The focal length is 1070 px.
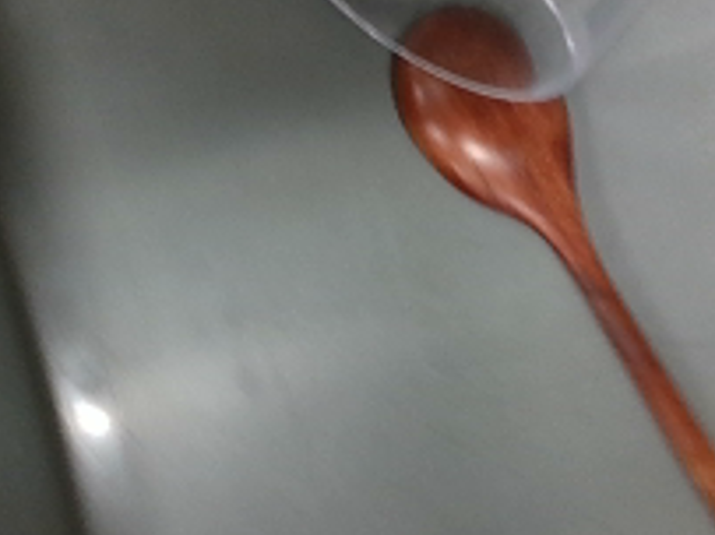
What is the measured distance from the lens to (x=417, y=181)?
0.29 meters

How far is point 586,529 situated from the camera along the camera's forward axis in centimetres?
31.3

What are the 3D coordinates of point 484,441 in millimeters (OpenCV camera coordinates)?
(35, 49, 303)

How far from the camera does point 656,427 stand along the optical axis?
31.6 centimetres

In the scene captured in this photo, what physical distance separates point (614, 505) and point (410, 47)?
14.4cm

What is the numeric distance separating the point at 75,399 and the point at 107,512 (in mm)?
31

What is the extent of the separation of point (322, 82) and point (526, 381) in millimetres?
101

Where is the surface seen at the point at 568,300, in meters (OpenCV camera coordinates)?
(0.060, 0.009, 0.306)

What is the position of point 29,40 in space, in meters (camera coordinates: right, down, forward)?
(-0.081, -0.056, 0.266)

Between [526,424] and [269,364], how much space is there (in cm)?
7.6

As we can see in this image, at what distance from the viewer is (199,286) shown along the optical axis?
0.923 feet

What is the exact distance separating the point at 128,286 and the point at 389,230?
7.1 centimetres

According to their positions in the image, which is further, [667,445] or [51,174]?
[667,445]

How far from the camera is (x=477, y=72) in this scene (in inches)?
10.97

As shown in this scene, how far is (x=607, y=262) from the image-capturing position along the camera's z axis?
308 millimetres

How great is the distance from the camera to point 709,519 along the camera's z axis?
32.3 cm

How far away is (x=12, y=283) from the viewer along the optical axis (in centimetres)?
26.7

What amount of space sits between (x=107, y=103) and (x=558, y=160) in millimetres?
118

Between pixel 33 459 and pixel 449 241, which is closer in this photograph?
pixel 33 459

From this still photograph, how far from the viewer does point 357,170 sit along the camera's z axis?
0.29 m

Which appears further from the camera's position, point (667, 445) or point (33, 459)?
point (667, 445)
